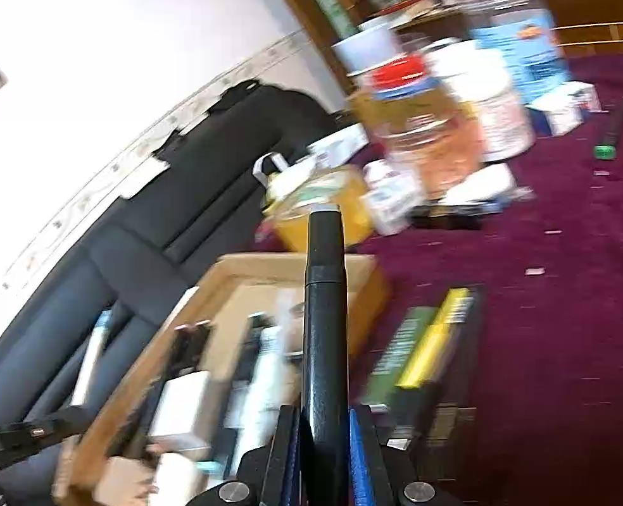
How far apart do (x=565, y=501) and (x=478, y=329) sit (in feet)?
0.409

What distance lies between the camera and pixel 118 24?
4.119ft

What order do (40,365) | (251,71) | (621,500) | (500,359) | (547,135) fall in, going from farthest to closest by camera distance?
(251,71) > (40,365) > (547,135) > (500,359) > (621,500)

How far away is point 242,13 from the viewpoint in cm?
154.3

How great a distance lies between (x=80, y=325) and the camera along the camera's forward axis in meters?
1.022

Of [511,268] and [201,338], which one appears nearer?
[511,268]

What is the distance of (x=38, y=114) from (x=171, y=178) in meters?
0.634

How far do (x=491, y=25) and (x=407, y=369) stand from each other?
38.2cm

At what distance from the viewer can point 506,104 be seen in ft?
1.101

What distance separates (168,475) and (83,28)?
1.672 m

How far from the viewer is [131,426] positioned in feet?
1.035

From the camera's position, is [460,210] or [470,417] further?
[460,210]

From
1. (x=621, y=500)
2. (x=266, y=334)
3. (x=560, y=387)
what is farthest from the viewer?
(x=266, y=334)

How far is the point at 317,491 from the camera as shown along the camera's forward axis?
0.319 ft

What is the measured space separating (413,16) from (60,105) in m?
1.301

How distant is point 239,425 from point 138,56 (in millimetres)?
1571

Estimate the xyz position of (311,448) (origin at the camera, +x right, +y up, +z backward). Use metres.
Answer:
(0.000, -0.058, -0.106)

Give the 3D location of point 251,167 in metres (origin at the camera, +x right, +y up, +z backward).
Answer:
(-0.210, 0.304, -1.333)

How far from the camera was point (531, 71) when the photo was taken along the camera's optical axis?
35.5 centimetres

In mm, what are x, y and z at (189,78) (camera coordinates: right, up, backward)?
(-501, 741, -1451)

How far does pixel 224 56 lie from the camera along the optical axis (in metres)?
1.527

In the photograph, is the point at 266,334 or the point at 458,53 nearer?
the point at 266,334

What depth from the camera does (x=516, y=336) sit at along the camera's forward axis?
0.210 m
